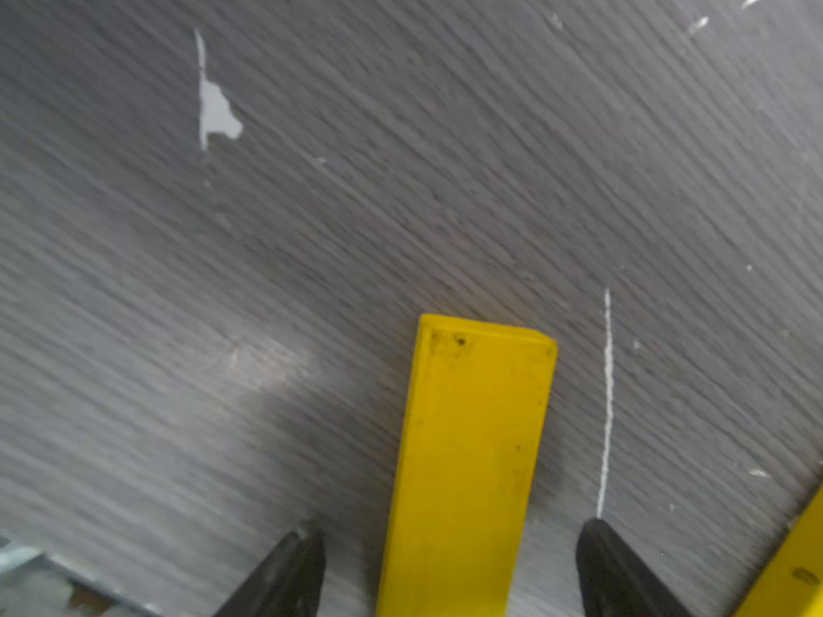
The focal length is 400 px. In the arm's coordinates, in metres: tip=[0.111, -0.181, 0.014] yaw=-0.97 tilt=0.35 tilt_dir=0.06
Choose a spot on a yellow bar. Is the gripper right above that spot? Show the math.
Yellow bar: at (481, 373)
Going straight down, the gripper lands at: (441, 545)
Offset right in the picture: about 0.006 m
Offset up in the picture: about 0.043 m
Picture right, in the arm's axes = (cos(yaw), sin(yaw)) = (cos(-0.97), sin(-0.97)) = (0.565, -0.825)
Picture up, in the arm's axes = (-sin(yaw), cos(yaw)) = (0.825, 0.565)
Move = offset right * picture right + offset up * picture up = 0.006 * (0.565, -0.825) + 0.043 * (0.825, 0.565) = (0.039, 0.019) m
Target = tip + move = (0.111, -0.181) + (0.039, 0.019) = (0.150, -0.162) m
Distance to move = sqrt(0.039^2 + 0.019^2) = 0.043 m
Lined up (within 0.02 m)? 0.043 >= 0.02, so no
